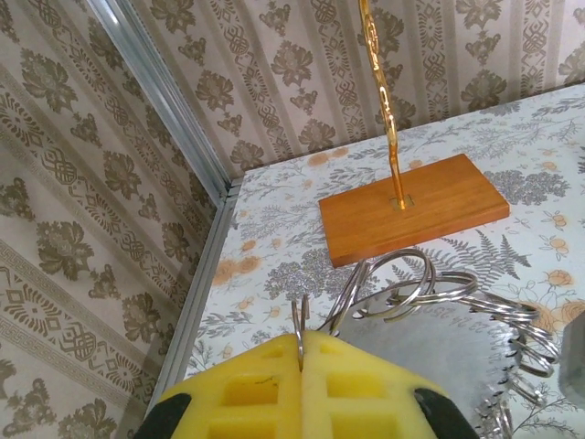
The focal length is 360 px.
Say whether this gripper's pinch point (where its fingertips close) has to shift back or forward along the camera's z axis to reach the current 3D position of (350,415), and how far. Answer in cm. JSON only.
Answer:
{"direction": "back", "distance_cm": 3.5}

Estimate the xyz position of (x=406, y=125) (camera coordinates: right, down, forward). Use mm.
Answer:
(195, -166, 627)

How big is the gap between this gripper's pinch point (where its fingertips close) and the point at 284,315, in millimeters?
331

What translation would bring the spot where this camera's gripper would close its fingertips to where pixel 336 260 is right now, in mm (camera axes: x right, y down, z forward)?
(48, 14, 338)

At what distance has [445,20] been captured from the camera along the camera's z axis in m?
0.514

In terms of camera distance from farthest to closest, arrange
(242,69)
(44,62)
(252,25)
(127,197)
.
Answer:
(242,69) > (252,25) > (127,197) > (44,62)

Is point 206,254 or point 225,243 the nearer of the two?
point 225,243

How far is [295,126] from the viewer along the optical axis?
646mm

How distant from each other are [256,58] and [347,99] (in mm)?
165

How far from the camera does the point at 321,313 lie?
15.71 inches

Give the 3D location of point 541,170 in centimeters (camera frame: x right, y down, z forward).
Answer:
(30.7, -6.2, 44.0)

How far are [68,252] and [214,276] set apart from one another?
7.28 inches

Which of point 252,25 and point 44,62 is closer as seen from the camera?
point 44,62

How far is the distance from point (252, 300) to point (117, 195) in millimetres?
230

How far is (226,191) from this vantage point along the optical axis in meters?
0.719

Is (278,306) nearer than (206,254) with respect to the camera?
Yes

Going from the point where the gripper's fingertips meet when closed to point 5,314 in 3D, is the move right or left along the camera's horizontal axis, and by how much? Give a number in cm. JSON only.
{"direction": "left", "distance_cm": 26.1}

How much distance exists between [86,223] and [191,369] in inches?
8.31

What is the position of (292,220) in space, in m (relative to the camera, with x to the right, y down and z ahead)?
(-0.005, 0.001, 0.538)

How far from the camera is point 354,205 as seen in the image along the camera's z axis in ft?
1.593

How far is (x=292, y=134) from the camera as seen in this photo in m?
0.658

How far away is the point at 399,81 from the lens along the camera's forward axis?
0.577 metres

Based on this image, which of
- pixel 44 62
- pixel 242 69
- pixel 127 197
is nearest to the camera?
pixel 44 62

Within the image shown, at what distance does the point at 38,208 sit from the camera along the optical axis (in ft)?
1.198

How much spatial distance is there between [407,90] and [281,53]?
21.3cm

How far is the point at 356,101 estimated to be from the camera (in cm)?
60.5

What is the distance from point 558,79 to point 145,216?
2.197 ft
